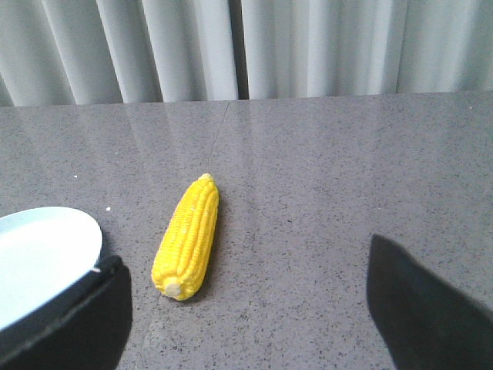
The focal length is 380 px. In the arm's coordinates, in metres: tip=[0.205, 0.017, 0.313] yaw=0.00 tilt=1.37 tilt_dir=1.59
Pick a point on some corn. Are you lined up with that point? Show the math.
Corn: at (182, 257)
Where the gripper would land if it went straight down: below the picture
Gap right in the picture ~ -0.079 m
Gap up in the picture ~ 0.170 m
Picture right, in the arm's axes = (cos(yaw), sin(yaw)) = (cos(0.00), sin(0.00)) = (1.000, 0.000)
Picture up, in the arm's axes = (-sin(yaw), cos(yaw)) = (0.000, 1.000)
Move = gap right * picture right + gap up * picture up = -0.079 * (1.000, 0.000) + 0.170 * (0.000, 1.000) = (-0.079, 0.170) m
Target = tip + move = (0.205, 0.017) + (-0.079, 0.170) = (0.126, 0.187) m
Length of the move = sqrt((-0.079)**2 + 0.170**2) = 0.187 m
Lined up (within 0.02 m)? 0.187 >= 0.02, so no
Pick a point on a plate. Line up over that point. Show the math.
Plate: at (50, 244)
Where the gripper would land if it went straight down: below the picture
Gap right in the picture ~ -0.250 m
Gap up in the picture ~ 0.244 m
Picture right, in the arm's axes = (cos(yaw), sin(yaw)) = (cos(0.00), sin(0.00)) = (1.000, 0.000)
Picture up, in the arm's axes = (-sin(yaw), cos(yaw)) = (0.000, 1.000)
Move = gap right * picture right + gap up * picture up = -0.250 * (1.000, 0.000) + 0.244 * (0.000, 1.000) = (-0.250, 0.244) m
Target = tip + move = (0.205, 0.017) + (-0.250, 0.244) = (-0.045, 0.261) m
Length of the move = sqrt((-0.250)**2 + 0.244**2) = 0.349 m
Lined up already (within 0.02 m)? 0.349 >= 0.02, so no
